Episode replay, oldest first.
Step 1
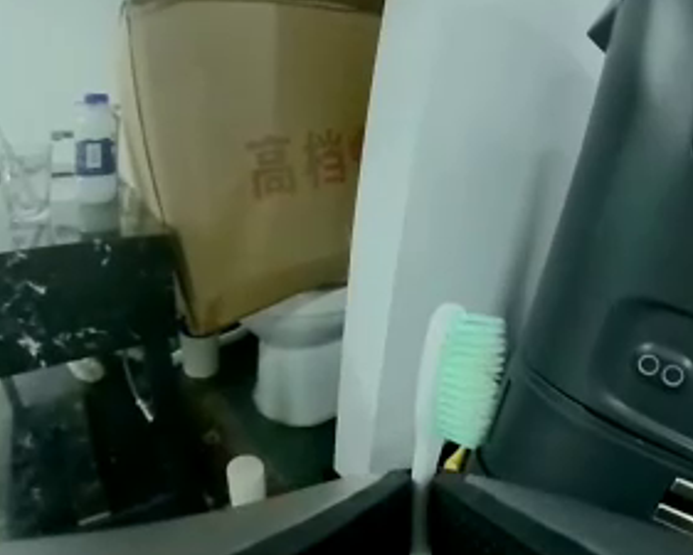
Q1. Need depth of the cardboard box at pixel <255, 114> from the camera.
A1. 51.9 cm

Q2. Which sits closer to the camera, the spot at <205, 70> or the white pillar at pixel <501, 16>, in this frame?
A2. The white pillar at pixel <501, 16>

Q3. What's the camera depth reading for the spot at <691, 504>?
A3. 24.6 cm

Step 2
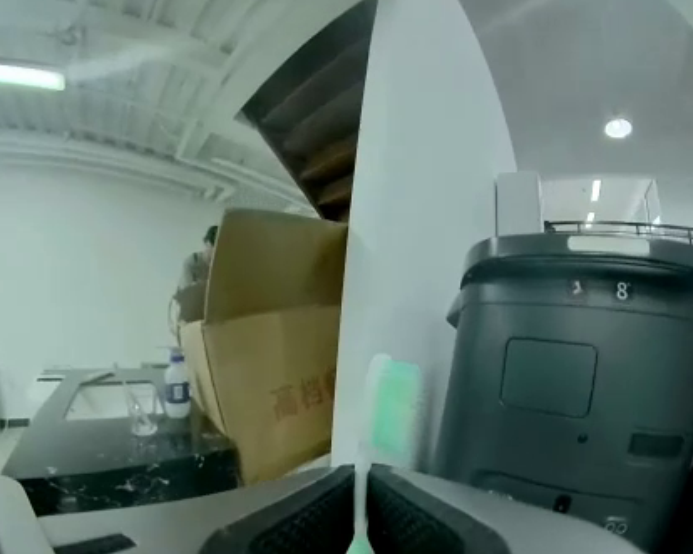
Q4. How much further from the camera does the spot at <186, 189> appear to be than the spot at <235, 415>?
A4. 221.5 cm

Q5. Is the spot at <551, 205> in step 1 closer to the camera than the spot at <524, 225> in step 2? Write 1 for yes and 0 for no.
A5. 1

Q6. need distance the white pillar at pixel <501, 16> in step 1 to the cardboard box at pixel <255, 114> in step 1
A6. 36.7 cm

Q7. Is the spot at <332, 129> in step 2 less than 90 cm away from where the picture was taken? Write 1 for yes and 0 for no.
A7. 0

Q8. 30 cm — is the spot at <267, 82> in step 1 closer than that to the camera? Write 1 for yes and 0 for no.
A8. 0

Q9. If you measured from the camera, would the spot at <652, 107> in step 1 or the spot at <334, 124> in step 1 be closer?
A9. The spot at <652, 107> in step 1

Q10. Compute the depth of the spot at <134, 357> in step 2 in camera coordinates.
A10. 221.1 cm

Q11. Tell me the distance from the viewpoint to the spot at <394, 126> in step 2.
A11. 64.8 cm

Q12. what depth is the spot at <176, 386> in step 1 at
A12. 56.9 cm

